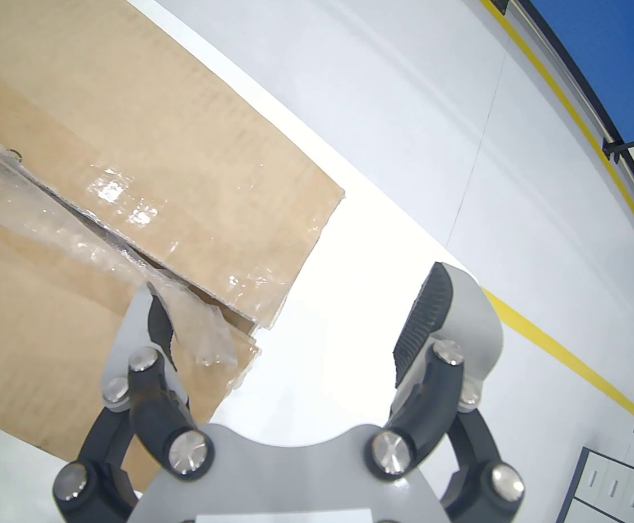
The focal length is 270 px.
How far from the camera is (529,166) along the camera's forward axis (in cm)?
155.6

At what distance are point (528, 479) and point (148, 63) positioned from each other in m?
2.372

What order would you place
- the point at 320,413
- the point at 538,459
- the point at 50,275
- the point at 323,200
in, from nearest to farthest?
1. the point at 50,275
2. the point at 323,200
3. the point at 320,413
4. the point at 538,459

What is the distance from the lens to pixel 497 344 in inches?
3.08

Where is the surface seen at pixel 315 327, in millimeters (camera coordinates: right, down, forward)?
(-5, 95, 375)

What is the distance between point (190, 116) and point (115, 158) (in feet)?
0.160

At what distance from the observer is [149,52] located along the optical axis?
0.477 feet

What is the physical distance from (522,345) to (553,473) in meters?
0.974

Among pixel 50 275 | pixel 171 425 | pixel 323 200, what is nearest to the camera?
pixel 171 425

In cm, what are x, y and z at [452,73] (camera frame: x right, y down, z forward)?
(67.5, -92.6, 131.3)

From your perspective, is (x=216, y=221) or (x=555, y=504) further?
(x=555, y=504)

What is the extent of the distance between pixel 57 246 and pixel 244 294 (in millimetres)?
100

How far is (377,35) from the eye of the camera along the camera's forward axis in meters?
1.136

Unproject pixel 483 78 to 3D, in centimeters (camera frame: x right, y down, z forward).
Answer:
(89.5, -97.5, 141.2)

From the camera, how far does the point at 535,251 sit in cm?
155.8

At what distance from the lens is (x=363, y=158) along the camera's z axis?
1.070 metres

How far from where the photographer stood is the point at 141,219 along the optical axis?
0.138 meters

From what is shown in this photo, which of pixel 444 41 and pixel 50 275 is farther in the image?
pixel 444 41

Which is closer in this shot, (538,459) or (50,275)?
(50,275)

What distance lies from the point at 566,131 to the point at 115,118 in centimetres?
251.9

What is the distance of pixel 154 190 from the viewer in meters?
0.142

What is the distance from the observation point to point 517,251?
1.476 metres

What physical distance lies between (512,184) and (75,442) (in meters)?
1.863
